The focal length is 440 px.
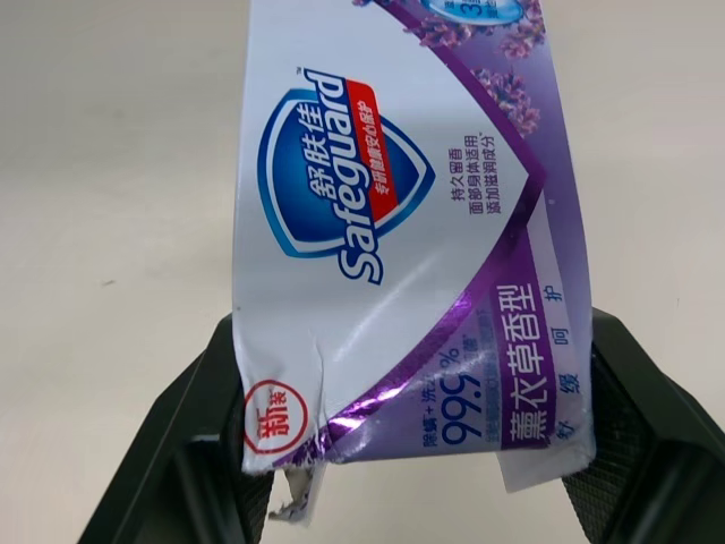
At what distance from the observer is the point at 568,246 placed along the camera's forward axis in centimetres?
7.0

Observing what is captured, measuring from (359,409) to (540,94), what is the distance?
64mm

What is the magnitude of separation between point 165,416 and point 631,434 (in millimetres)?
65

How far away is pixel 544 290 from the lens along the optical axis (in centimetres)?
6.7

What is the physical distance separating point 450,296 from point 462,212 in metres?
0.015

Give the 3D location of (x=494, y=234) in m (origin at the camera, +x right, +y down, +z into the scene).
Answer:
(0.021, -0.006, 0.071)

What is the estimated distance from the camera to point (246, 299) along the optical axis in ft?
0.223

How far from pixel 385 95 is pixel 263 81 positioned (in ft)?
0.073

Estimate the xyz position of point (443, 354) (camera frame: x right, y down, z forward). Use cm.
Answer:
(1.1, 1.2, 6.4)

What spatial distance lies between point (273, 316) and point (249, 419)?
0.60 inches

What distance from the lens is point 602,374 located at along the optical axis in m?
0.066

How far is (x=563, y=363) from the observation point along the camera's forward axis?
64 millimetres

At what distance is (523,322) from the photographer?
6.5 centimetres

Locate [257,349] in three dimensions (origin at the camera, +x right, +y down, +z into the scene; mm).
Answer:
(-16, 11, 65)

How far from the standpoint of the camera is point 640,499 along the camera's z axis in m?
0.062

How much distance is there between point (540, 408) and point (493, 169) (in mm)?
39

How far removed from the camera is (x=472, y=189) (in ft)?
0.244

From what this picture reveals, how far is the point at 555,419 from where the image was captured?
63 millimetres
